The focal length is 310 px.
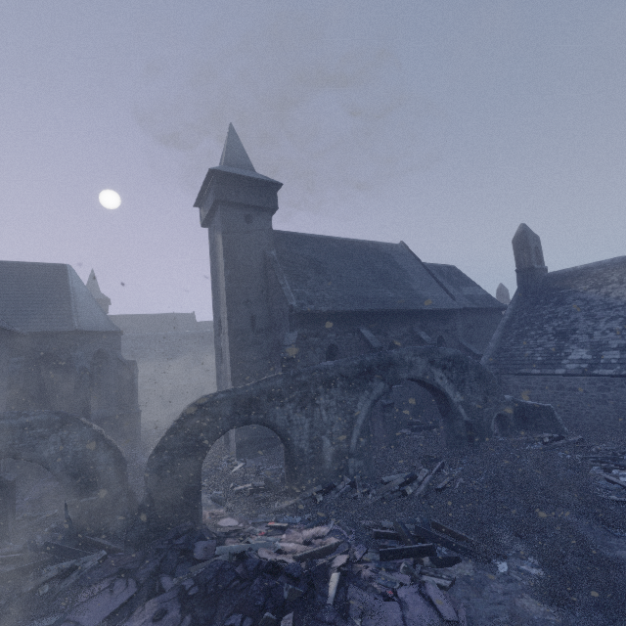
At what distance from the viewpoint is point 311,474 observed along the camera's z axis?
10.7 meters

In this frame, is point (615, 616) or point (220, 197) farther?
point (220, 197)

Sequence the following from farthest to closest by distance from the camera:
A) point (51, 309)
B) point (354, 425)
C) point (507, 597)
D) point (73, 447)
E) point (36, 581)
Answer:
point (51, 309) → point (354, 425) → point (73, 447) → point (36, 581) → point (507, 597)

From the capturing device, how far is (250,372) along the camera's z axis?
16641 millimetres

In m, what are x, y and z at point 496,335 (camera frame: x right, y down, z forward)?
(12.31, 1.48, 21.02)

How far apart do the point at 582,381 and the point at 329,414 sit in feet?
44.1

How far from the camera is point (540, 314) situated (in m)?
20.0

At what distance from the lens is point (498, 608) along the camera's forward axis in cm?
588

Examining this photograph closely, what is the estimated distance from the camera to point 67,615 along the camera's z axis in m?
6.45

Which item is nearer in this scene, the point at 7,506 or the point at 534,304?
the point at 7,506

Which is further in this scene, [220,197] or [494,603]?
[220,197]

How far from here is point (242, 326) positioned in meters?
16.8

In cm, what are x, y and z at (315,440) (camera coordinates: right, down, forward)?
(9, 447, 1097)

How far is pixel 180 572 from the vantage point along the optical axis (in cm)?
714

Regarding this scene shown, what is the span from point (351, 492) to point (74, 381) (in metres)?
16.0

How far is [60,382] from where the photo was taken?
57.6 feet

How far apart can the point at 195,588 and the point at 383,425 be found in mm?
11232

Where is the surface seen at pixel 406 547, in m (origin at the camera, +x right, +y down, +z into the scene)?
(2.18, 5.47, 7.31)

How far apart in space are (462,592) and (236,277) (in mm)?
15061

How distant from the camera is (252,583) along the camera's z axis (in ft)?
20.1

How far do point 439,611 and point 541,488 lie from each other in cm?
581

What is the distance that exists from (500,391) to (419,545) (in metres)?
10.5

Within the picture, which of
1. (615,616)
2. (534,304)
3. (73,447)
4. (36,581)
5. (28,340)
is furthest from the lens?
(534,304)
